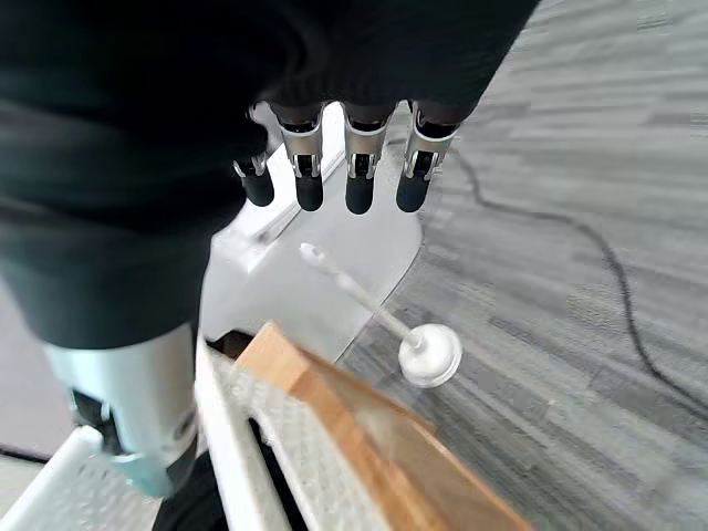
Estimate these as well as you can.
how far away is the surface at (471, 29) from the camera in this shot 2.8in
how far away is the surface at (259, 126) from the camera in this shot 3.0in
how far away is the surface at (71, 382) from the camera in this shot 2.9in
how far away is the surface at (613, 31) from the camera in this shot 36.1in
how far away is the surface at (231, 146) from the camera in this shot 2.6in
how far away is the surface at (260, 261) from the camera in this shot 26.5in
